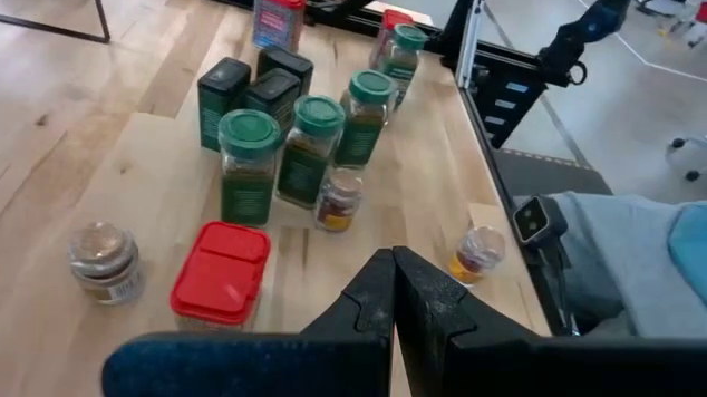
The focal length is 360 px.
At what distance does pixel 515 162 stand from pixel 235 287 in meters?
1.67

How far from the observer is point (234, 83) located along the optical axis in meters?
0.34

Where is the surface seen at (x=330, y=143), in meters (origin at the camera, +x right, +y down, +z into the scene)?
(-0.020, -0.049, 0.319)

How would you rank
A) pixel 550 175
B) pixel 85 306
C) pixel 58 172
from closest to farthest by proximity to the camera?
pixel 85 306
pixel 58 172
pixel 550 175

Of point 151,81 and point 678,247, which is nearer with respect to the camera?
point 151,81

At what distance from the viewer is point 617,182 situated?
7.227 feet

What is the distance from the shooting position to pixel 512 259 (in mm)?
409

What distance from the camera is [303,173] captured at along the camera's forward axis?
342 millimetres

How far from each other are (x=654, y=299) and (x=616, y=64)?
166.26 inches

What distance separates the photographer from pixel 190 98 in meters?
0.44

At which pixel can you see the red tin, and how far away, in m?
[221,277], 0.220 m

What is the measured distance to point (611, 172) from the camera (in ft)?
7.44

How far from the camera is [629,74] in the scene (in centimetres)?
357.8

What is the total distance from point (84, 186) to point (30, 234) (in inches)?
2.25

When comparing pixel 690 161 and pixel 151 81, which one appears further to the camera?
pixel 690 161

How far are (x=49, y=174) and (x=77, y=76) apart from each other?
153 millimetres

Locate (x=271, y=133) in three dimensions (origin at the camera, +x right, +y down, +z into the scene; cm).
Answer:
(-6.3, -5.0, 27.8)

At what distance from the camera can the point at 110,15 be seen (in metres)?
0.51
